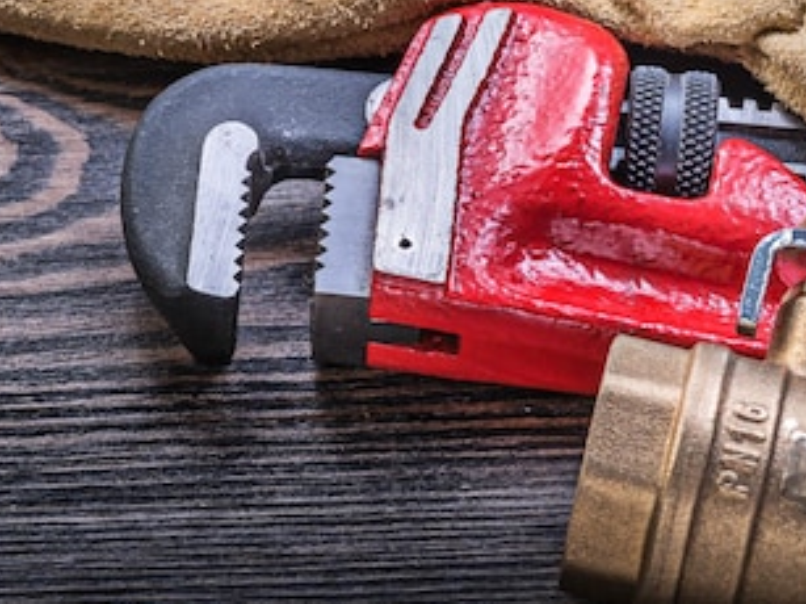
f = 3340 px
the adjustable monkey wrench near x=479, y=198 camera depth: 36.7 cm
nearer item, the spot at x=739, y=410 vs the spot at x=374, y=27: The spot at x=739, y=410
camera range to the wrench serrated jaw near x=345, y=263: 36.6 cm
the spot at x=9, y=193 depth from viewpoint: 39.3 cm
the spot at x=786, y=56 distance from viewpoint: 37.7 cm
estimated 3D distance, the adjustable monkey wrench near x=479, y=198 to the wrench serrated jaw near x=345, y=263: 1.6 cm
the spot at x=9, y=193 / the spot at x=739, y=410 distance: 9.9 cm
